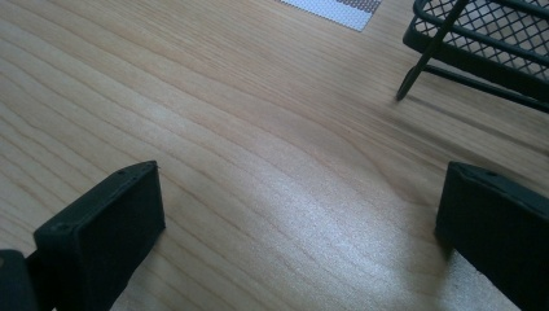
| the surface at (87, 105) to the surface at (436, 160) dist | 14.5 cm. |
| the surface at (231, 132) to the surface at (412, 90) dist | 8.1 cm. |
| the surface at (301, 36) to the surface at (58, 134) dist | 11.5 cm. |
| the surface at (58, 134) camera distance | 11.4 cm. |
